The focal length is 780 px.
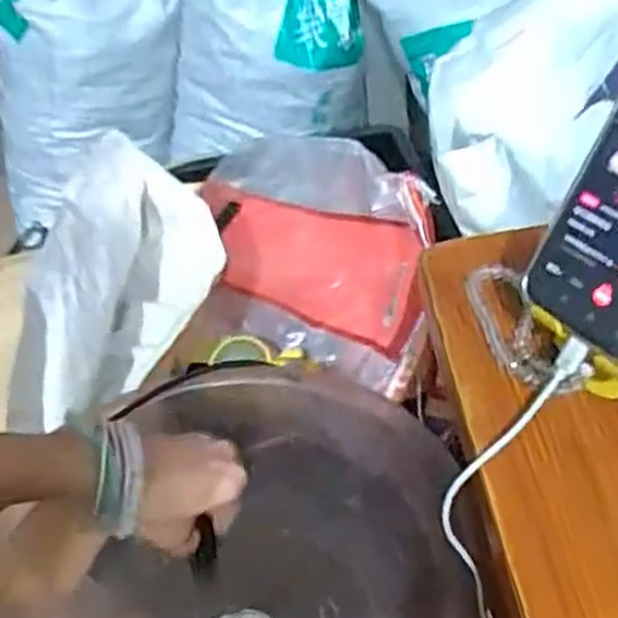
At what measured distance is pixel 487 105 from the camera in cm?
75.2

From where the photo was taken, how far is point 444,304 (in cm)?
42.3

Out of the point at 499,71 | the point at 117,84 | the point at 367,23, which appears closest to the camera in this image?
the point at 499,71

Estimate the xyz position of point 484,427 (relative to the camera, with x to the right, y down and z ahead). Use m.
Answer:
(0.084, 0.057, 0.363)

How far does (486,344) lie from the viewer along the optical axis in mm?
396

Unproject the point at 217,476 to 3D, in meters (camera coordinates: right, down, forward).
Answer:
(-0.053, 0.099, 0.461)

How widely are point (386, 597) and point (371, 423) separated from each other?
134mm

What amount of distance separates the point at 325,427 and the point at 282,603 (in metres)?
0.142

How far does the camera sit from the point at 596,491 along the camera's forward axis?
32.4 centimetres

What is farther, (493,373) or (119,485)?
(119,485)

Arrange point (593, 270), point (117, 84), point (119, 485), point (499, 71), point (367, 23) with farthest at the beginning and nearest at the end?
point (117, 84), point (367, 23), point (499, 71), point (119, 485), point (593, 270)

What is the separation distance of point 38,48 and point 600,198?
98.9cm

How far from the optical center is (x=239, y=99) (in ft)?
3.705

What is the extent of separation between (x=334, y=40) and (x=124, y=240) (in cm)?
38.9

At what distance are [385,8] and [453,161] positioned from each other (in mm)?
583

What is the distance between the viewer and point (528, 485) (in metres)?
0.333

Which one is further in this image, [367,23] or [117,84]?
[117,84]

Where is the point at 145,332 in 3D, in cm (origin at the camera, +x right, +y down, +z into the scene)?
(-17.1, 2.7, 85.5)

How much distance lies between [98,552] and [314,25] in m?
0.733

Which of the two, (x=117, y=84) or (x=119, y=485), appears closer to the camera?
(x=119, y=485)

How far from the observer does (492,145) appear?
0.518 meters

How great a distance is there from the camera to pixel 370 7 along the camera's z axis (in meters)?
1.044

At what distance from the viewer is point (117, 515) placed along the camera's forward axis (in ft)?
1.399
